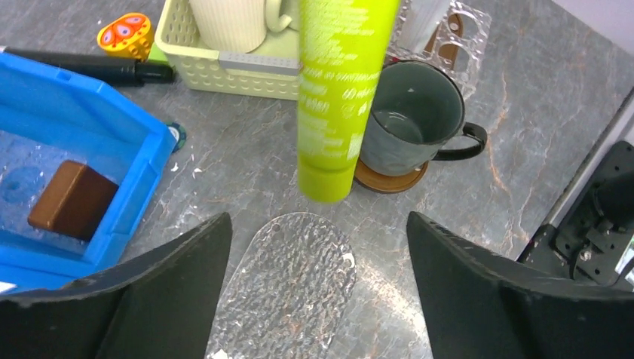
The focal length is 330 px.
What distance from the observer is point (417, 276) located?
13.2 cm

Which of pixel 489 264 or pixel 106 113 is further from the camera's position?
pixel 106 113

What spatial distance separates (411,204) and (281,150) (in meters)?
0.16

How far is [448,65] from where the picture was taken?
31.7 centimetres

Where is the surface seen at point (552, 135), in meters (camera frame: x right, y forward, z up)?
(0.316, 0.427, 0.059)

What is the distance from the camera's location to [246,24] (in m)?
0.37

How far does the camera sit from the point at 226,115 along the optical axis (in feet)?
1.29

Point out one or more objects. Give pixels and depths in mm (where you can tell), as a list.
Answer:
- clear textured oval plate (292,285)
- white mug (225,21): 361 mm
- tube (341,89)
- pale green basket (232,70): 351 mm

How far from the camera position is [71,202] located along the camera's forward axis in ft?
0.89

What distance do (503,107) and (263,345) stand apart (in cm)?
41.8

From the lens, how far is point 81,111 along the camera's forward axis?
0.31m

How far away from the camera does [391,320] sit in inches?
13.02

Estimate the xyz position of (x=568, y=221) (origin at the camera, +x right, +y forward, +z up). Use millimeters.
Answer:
(298, 377, -50)

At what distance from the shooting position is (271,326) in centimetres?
31.9

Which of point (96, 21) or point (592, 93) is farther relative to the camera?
point (592, 93)

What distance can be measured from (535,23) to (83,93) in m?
0.60

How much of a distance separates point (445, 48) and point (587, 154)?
0.884 ft

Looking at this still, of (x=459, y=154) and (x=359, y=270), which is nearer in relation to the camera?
(x=459, y=154)
